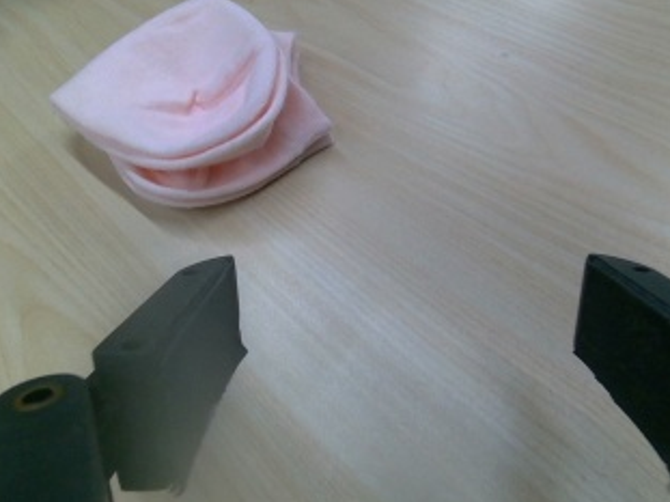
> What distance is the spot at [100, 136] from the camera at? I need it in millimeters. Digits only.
170
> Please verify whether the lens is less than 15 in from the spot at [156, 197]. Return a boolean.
True
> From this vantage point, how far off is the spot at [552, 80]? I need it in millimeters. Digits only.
193
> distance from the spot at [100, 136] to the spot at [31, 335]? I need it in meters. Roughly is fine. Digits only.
0.07
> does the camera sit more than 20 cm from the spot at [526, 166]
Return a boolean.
False
